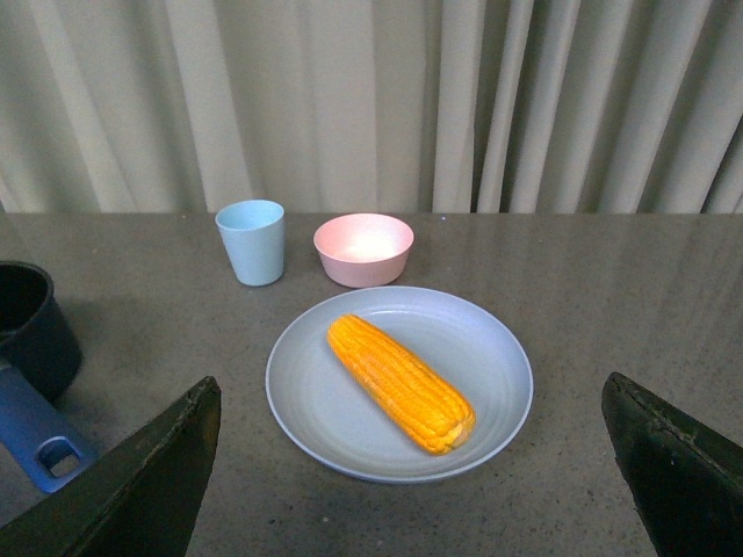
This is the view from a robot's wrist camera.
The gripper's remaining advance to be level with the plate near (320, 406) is 20.6 cm.
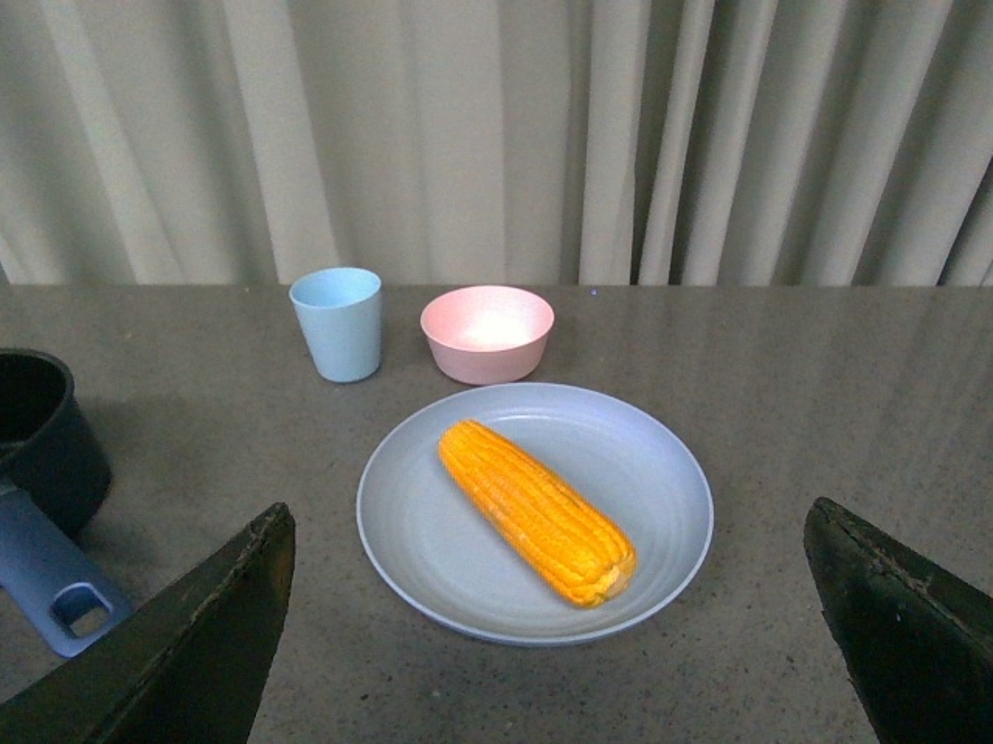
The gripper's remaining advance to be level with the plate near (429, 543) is 20.7 cm.
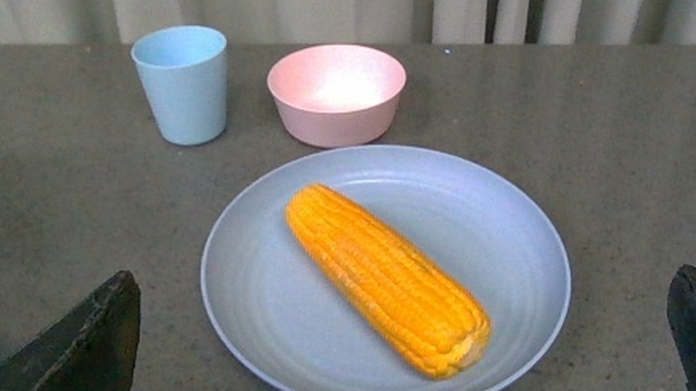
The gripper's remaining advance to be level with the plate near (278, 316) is 20.3 cm.
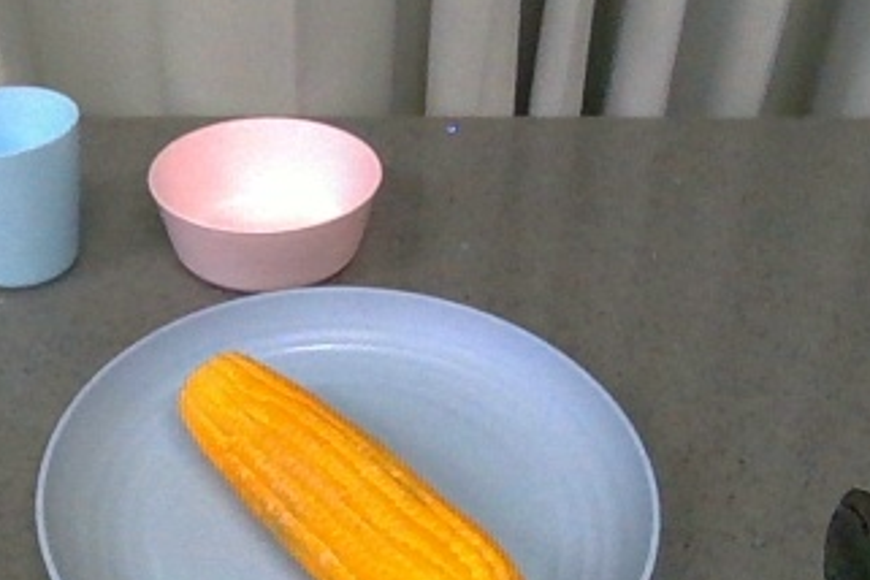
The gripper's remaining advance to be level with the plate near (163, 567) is 20.7 cm.
